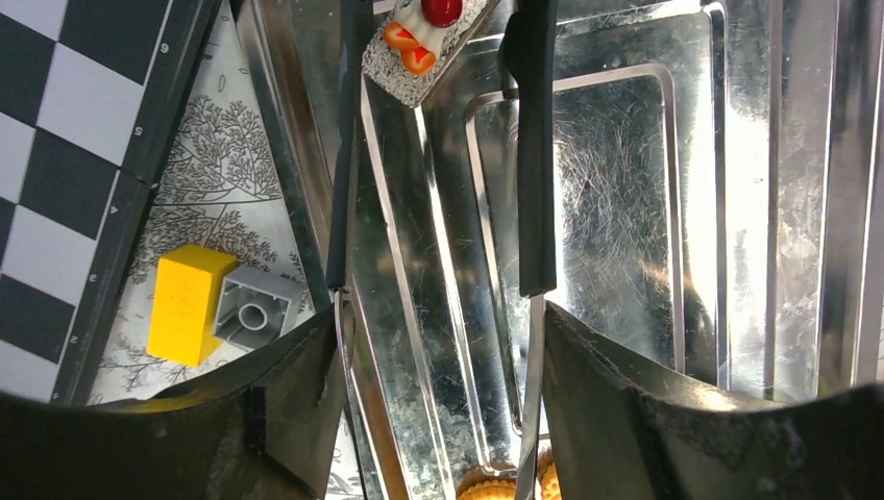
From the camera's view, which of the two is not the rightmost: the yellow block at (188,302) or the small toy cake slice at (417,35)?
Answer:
the yellow block
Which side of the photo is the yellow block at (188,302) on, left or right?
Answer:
left
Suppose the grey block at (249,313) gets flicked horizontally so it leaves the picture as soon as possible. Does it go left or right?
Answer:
left
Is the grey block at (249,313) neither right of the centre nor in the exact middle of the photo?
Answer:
yes
